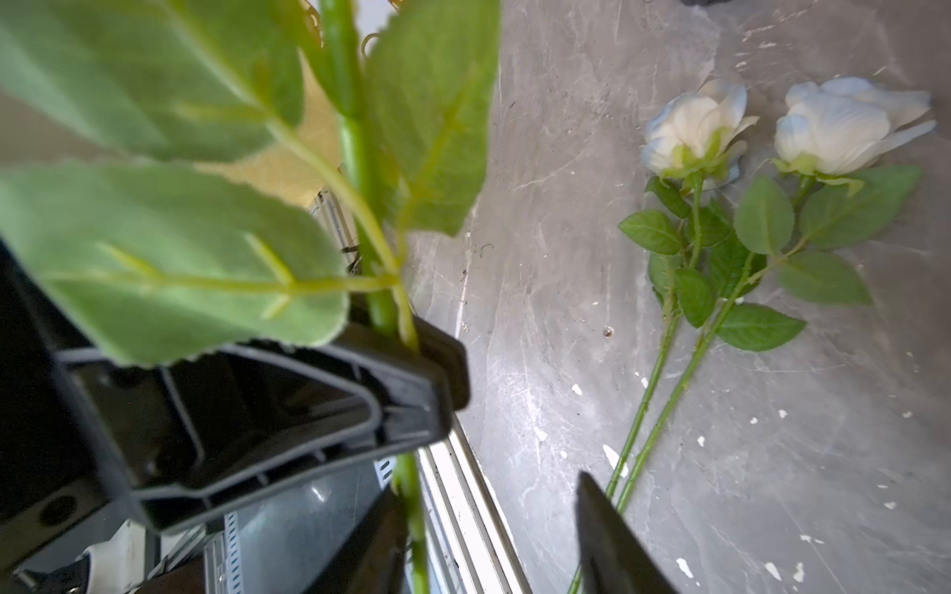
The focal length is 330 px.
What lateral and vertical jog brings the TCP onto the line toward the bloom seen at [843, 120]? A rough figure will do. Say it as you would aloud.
Right two hundred twenty-one millimetres, then up eighty-eight millimetres.

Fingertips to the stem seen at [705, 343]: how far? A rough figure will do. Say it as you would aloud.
Two hundred forty-one millimetres.

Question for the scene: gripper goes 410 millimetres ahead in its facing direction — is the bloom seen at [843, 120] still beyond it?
No.

